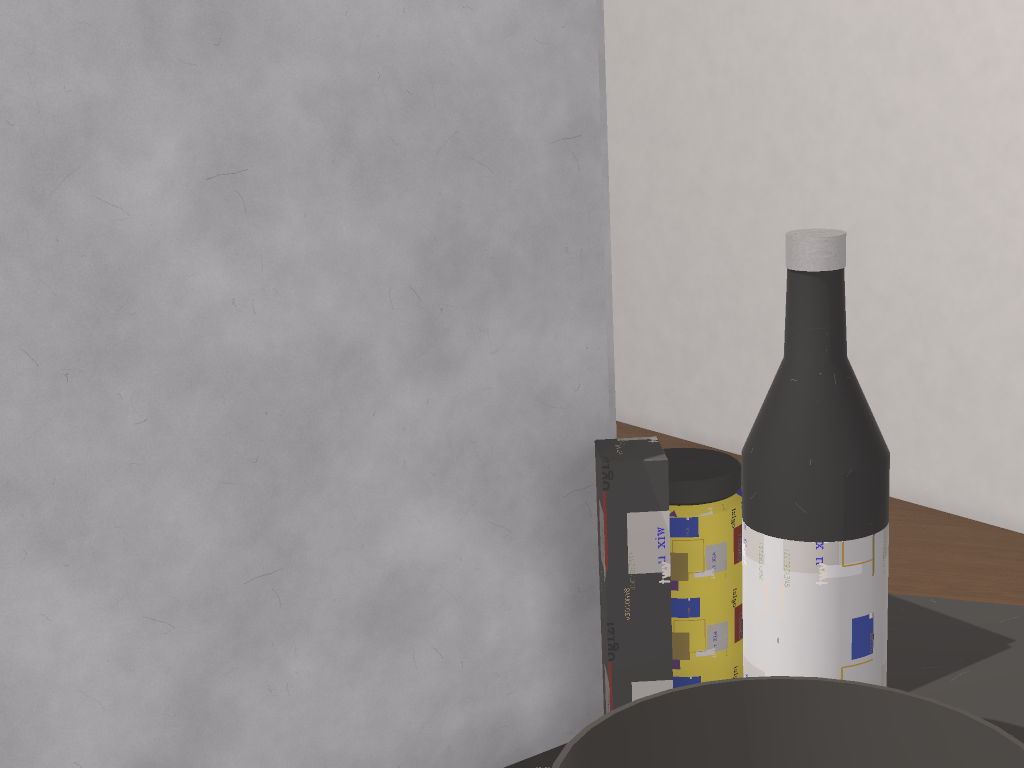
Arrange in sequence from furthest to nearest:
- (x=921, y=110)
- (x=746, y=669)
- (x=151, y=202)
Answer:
(x=921, y=110), (x=746, y=669), (x=151, y=202)

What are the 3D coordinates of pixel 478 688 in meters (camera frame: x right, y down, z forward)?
(-0.019, 0.169, 0.820)

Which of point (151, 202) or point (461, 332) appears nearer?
point (151, 202)

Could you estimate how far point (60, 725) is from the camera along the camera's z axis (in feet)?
2.233

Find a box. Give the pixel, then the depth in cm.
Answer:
[634, 568], 80.6 cm

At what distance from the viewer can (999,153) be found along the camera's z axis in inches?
130.54

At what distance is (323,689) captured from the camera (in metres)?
0.761

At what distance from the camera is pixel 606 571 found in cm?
80.6

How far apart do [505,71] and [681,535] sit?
0.289 metres

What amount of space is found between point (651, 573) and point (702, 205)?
132.97 inches

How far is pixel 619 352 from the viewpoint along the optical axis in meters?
4.501

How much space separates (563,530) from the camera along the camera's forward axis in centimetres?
83.7

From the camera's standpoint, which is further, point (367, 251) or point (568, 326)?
point (568, 326)

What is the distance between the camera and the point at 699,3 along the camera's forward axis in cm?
397.0

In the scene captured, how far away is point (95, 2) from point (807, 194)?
130.14 inches

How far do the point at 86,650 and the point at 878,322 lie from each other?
126.25 inches

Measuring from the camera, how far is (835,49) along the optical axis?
363.2 centimetres

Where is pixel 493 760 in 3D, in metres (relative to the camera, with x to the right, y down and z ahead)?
(-0.010, 0.213, 0.836)
